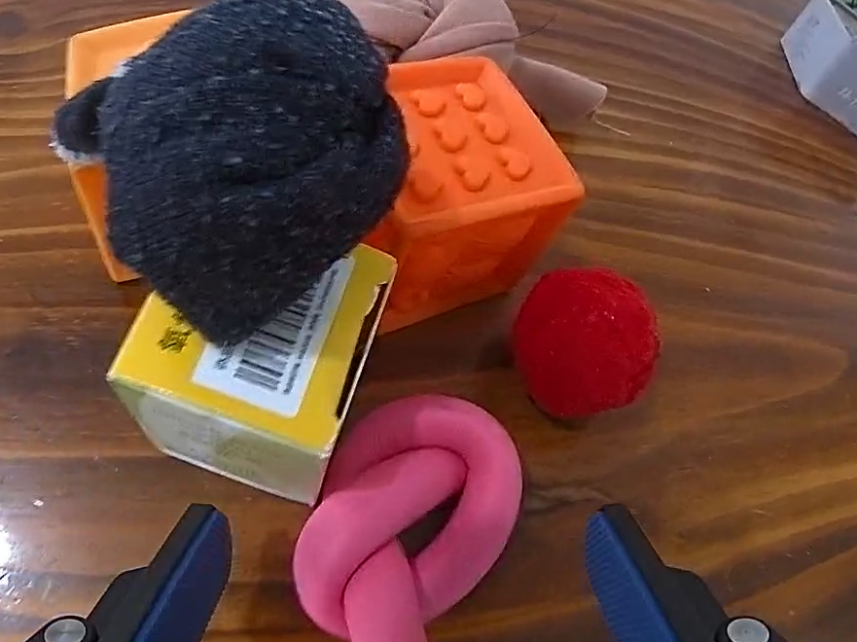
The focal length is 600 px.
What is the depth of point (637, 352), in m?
0.14
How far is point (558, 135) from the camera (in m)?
0.22
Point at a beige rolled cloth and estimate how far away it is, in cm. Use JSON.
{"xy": [446, 10], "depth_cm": 16.3}
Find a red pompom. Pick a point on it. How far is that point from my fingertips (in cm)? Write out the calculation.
Where the fingertips would meet: at (406, 509), depth ≈ 13.1 cm
Red pompom: at (585, 340), depth ≈ 14.4 cm
Ahead = object depth - fingertip depth = 14.4 - 13.1 = 1.3 cm
Right of the fingertips ≈ 4.4 cm
Down from the fingertips ≈ -3.8 cm
Straight-line distance = √(ahead² + right² + down²) = √(1.3² + 4.4² + (-3.8)²) = 6.0 cm
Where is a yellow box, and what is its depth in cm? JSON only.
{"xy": [251, 390], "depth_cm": 10.2}
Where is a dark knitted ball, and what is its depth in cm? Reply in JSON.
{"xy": [251, 166], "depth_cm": 7.4}
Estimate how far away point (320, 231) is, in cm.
8.2
